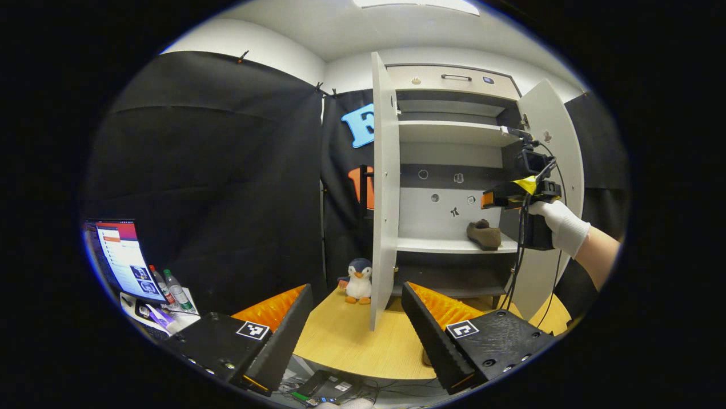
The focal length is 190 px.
Input: nearer the camera? the penguin toy at pixel (358, 281) or the round table at pixel (347, 342)
[A] the round table
[B] the penguin toy
Output: A
Input: Where along the depth axis is the surface at (235, 185), counting from the camera?
[A] 25 inches
[B] 12 inches
[C] 17 inches
Output: A
Input: Which sits closer to the camera, the surface at (380, 343) or the surface at (288, 321), in this frame?
[A] the surface at (380, 343)
[B] the surface at (288, 321)
Output: B
Input: Q: distance between the penguin toy at pixel (358, 281) and the round table at pixel (347, 342)?
[A] 24 inches
[B] 13 inches
Output: B
Input: Please report the distance between the lens and the surface at (331, 80).
[A] 76 inches
[B] 54 inches
Output: B
Input: From the viewpoint of this shot, is the surface at (368, 145) under 23 inches away?
[A] Yes
[B] No
Output: B
Input: From the camera, how far is the surface at (317, 120)?
[A] 41 inches
[B] 19 inches
Output: A
Input: How much distance separates the camera from the surface at (324, 74)?
[A] 13 inches
[B] 6 inches
[C] 56 inches
[D] 27 inches
Output: C
